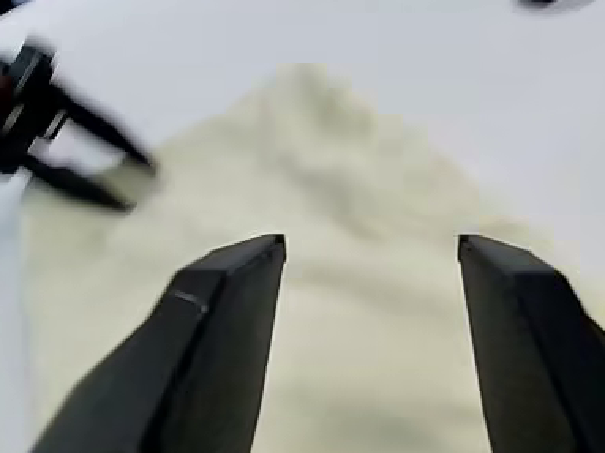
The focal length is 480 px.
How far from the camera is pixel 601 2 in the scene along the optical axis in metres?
0.31

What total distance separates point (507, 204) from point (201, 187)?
0.21m

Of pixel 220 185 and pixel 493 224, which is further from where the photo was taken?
pixel 220 185

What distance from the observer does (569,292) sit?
0.06 m

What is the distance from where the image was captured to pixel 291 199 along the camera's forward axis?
30.9 centimetres

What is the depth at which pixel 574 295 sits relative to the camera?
0.209 ft

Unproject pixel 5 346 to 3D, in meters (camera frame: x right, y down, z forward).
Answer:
(-0.178, 0.073, 0.325)

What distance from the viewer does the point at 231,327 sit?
0.07 m

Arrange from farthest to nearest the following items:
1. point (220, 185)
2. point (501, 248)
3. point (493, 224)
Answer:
point (220, 185) → point (493, 224) → point (501, 248)

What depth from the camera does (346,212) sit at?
11.02 inches

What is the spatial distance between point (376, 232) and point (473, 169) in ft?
0.22

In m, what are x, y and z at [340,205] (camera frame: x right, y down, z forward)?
(0.023, -0.012, 0.285)

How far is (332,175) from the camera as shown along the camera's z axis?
1.006 ft

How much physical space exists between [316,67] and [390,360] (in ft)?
0.91

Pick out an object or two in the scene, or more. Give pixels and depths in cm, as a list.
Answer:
- T-shirt [348,333]: 22.9 cm

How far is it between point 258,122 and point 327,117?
6.1 centimetres

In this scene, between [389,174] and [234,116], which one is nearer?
[389,174]

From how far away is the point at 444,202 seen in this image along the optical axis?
25.5 centimetres
